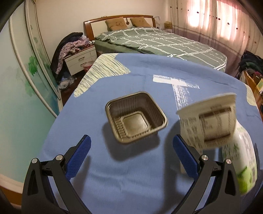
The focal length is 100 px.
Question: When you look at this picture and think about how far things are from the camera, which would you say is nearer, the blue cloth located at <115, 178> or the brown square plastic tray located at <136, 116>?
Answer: the blue cloth

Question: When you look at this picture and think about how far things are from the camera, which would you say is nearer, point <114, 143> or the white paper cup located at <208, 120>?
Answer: the white paper cup located at <208, 120>

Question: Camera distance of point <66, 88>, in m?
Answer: about 1.522 m

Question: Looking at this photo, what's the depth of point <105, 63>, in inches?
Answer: about 10.6 in

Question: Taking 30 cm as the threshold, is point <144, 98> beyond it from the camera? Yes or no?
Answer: no

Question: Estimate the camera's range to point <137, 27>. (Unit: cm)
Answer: about 171.4 cm

